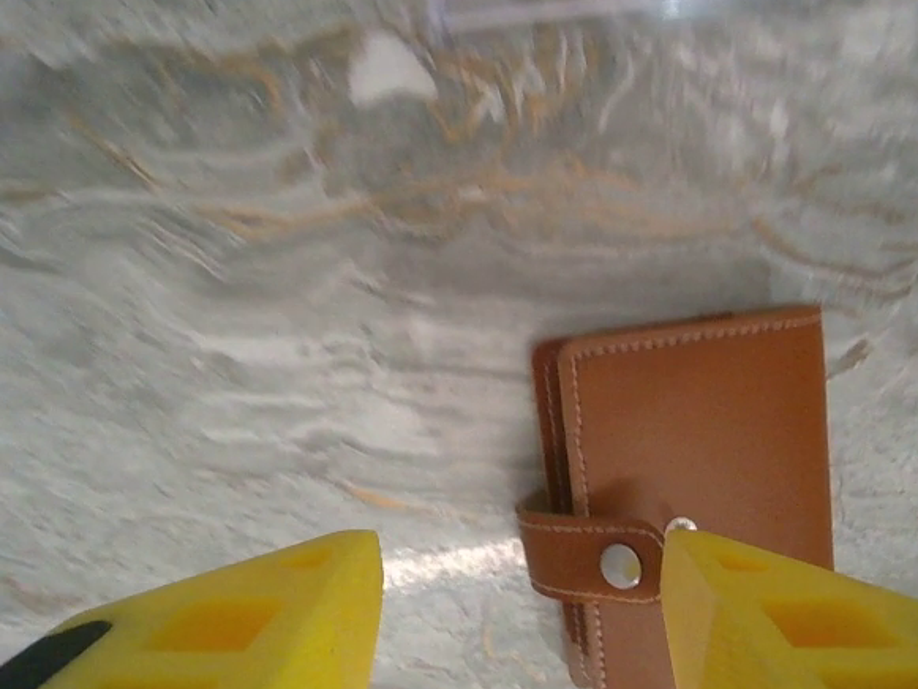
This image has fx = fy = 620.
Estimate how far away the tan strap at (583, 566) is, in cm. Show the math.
Actual size: about 2.2 cm
Opposite edges: (574, 602), (597, 518)
Size in the image = sqrt((597 - 574)^2 + (602 - 518)^2) = 87 px
Distance from the camera = focal length * actual size / size in the image = 620 * 2.2 / 87 = 15.7 cm
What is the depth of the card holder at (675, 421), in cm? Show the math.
Actual size: about 8.4 cm
Opposite edges: (518, 517), (829, 503)
Size in the image = sqrt((829 - 518)^2 + (517 - 503)^2) = 311 px
Distance from the camera = focal length * actual size / size in the image = 620 * 8.4 / 311 = 16.7 cm
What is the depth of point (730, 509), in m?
0.157
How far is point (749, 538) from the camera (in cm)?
15.9
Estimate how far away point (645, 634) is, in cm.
16.1
